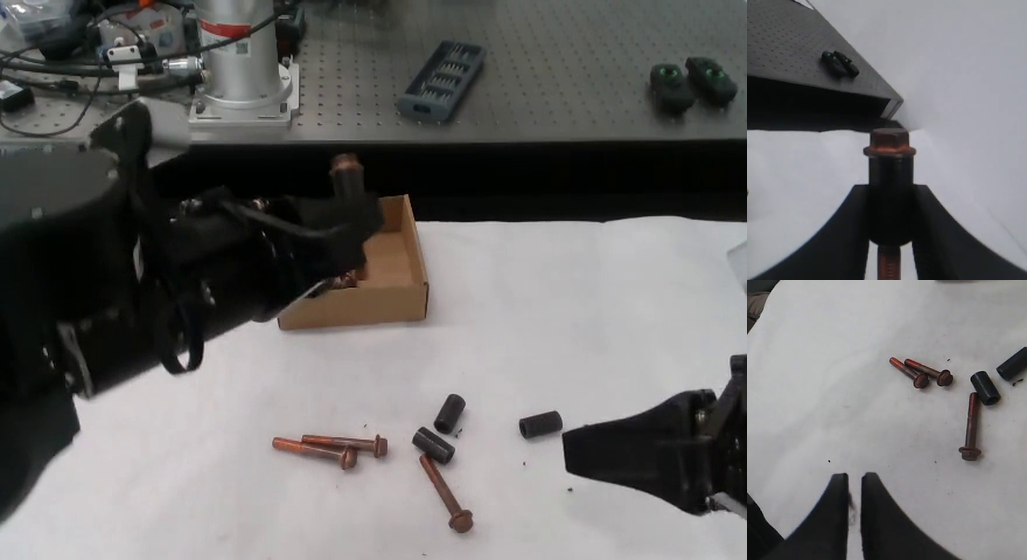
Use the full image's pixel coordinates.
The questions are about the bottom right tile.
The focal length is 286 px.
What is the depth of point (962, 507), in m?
0.28
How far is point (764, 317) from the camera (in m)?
0.69
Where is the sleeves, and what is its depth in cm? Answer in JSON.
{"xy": [984, 387], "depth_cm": 29.7}
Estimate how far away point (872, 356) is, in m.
0.44
